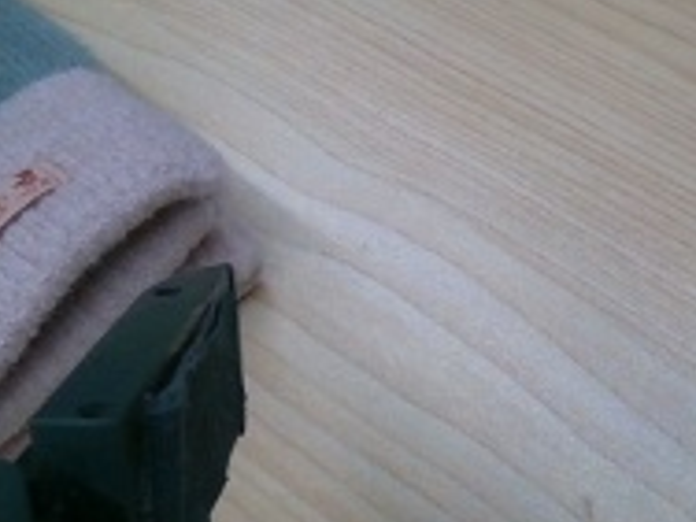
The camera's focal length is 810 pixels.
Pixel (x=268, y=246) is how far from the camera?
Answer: around 19.2 cm
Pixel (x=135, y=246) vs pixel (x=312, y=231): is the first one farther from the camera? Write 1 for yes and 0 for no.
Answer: 0
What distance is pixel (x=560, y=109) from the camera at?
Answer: around 20.7 cm
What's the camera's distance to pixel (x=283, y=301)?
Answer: around 18.3 cm
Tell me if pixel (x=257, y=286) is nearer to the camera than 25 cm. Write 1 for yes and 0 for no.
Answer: 1
